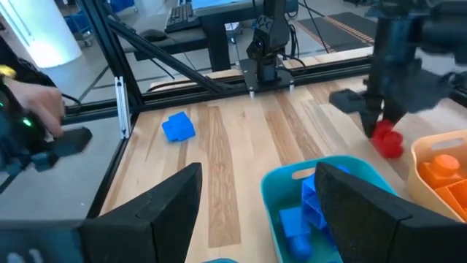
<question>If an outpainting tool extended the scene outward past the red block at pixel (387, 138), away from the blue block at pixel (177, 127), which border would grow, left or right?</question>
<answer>Right.</answer>
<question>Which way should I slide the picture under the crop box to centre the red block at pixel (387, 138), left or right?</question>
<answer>Left.</answer>
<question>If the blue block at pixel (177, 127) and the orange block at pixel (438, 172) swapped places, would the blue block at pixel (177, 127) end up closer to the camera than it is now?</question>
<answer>Yes.</answer>
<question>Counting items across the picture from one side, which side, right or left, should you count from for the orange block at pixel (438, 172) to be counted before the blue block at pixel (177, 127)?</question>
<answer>Right.</answer>
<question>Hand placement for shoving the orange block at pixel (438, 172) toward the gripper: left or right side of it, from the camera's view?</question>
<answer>Right.</answer>
